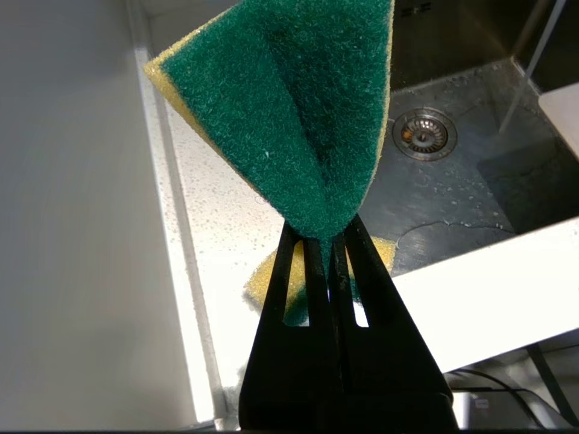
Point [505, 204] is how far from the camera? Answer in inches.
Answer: Roughly 26.0 in.
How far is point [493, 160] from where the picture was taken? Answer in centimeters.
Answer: Roughly 69.9 cm.
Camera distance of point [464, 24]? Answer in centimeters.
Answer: Roughly 71.2 cm.
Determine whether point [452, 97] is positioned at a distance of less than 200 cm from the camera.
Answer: Yes.
